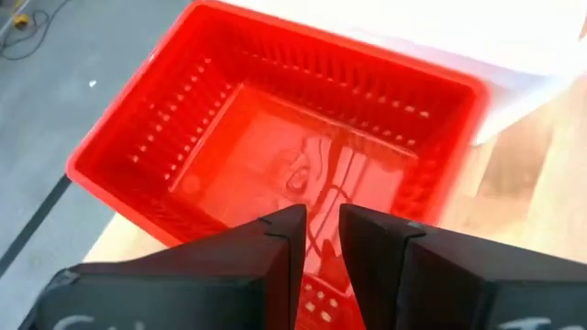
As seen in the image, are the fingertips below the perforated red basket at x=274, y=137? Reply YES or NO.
YES
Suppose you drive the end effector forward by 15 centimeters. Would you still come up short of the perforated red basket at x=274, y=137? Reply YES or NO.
YES
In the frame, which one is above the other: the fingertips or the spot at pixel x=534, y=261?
The fingertips
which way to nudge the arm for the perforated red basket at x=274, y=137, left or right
Left
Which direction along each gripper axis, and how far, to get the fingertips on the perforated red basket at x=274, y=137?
3.6 centimeters left, 3.2 centimeters down and 24.7 centimeters forward
